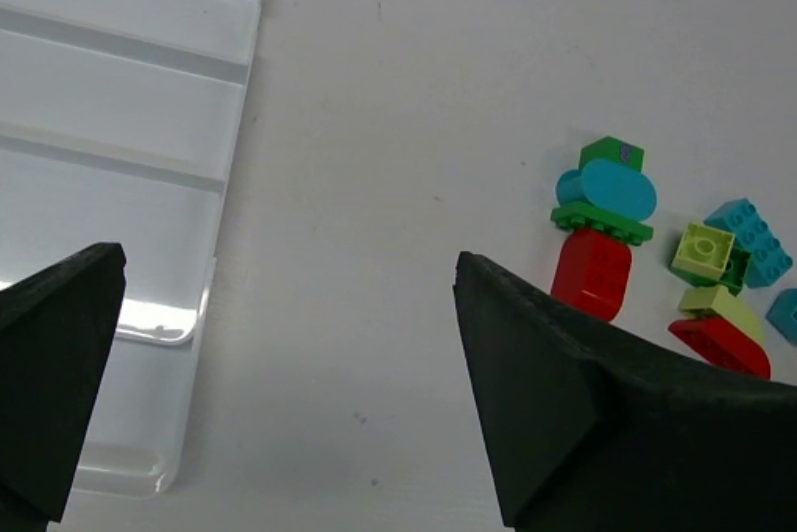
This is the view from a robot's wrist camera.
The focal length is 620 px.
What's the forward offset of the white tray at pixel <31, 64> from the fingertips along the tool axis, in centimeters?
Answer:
23.6 cm
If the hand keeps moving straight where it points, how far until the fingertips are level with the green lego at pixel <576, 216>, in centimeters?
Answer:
18.4 cm
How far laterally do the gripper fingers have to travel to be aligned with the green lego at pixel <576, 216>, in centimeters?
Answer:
Right by 19.4 cm
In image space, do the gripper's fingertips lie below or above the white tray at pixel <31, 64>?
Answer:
Below
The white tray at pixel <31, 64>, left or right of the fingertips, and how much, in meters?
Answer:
Left by 0.179 m
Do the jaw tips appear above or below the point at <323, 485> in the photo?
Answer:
Above
